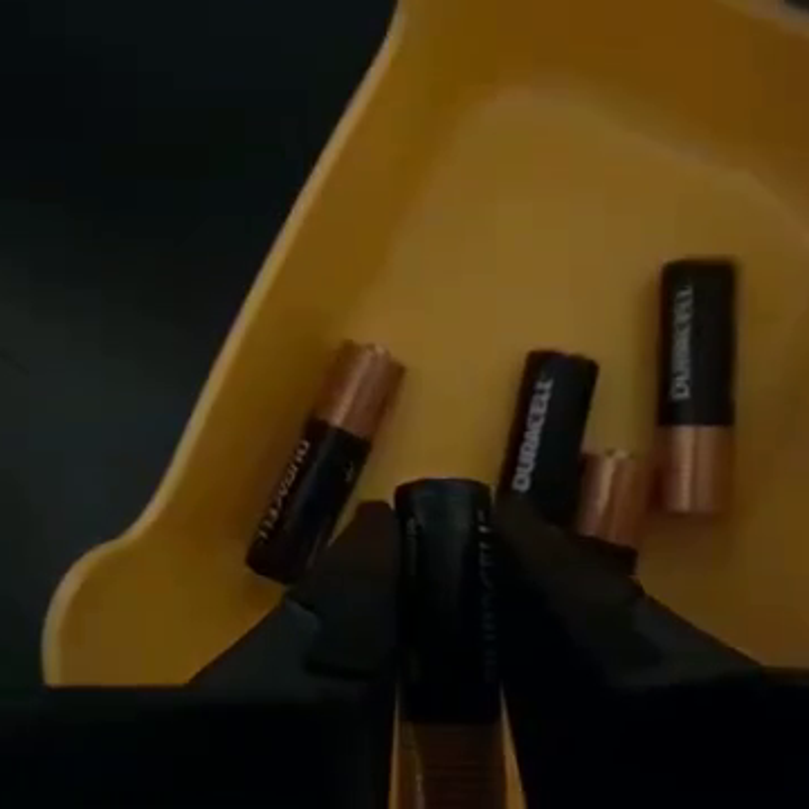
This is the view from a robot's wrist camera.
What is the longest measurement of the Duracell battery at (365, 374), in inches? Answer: That's around 1.9 in.
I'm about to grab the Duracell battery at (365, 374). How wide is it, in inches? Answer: Looks like 0.5 in.
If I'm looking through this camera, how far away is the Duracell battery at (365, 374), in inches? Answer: Close to 5.6 in.
